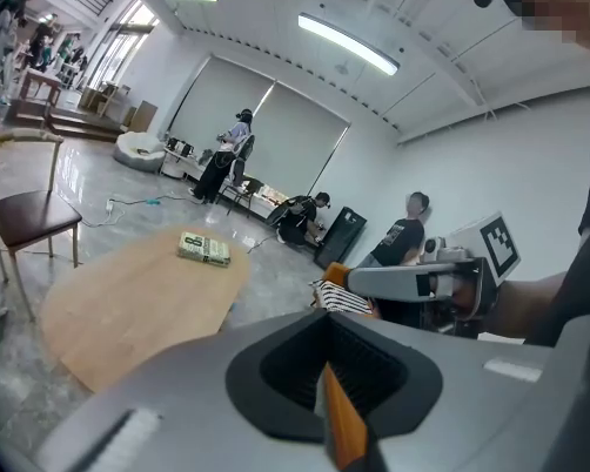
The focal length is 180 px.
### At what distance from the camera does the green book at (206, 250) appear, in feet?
2.9 ft

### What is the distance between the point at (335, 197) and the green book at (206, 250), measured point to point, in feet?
9.3 ft

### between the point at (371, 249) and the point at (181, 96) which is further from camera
the point at (181, 96)

